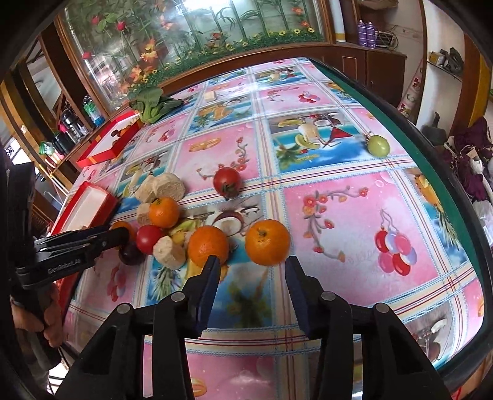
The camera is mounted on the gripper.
If I stand where the camera is, which way do I move my hand to go from the green fruit located at [377, 145] to the beige cut chunk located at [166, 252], right or left?
Options: left | right
Answer: left
To tow the beige cut chunk toward the nearer side edge of the picture, do you pull it left?
Options: no | yes
Answer: yes
Which of the image's two halves, right or left, should you print if you want the green fruit located at [377, 145] out of the print?
Options: left | right
Answer: left
Pushing a blind up over this picture from the bottom, which disappears first: the tomato located at [226, 181] or the beige cut chunk?
Options: the tomato | the beige cut chunk
Answer: the beige cut chunk
If y increases upward from the bottom of the image, is the y of the green fruit located at [377, 145] minus the y of the beige cut chunk negative or positive?
Options: negative | positive
Answer: positive
In a NumPy image array indexed as img[row, col] with row 0 at the top, is the row index of the green fruit located at [377, 145] larger than that of the orange located at [267, 241]?
Options: yes | no
Answer: no
